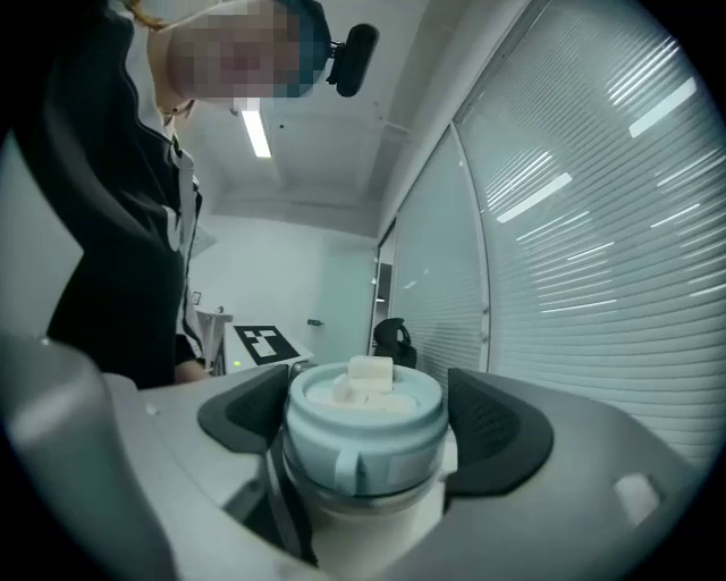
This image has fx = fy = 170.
> The spot at (338, 329) and the spot at (321, 211): which of them is farther from the lens? Answer in a sentence.
The spot at (321, 211) is farther.
> How far is the spot at (321, 211) located from the spot at (396, 314)? Report lengths in feet. Roughly is fine. Answer in a sentence.
I'd say 7 feet.
> Quick one: depth of the spot at (301, 297)? Report lengths in feet. Roughly is fine. Tell me briefly.
Close to 8 feet.
> Where along the depth axis is the spot at (396, 314), counting from the camera? Report lengths in feet. Roughly is fine. Tell me briefly.
Roughly 5 feet from the viewpoint.
> How far is the spot at (279, 286) located from the spot at (288, 182)? Report lengths in feet. Roughly is fine. Tell me briefly.
Roughly 6 feet in a straight line.
> Work out how far the spot at (338, 329) is from the spot at (301, 297). Report lengths in feet. Roughly is fine. Answer in a sentence.
That's roughly 2 feet.
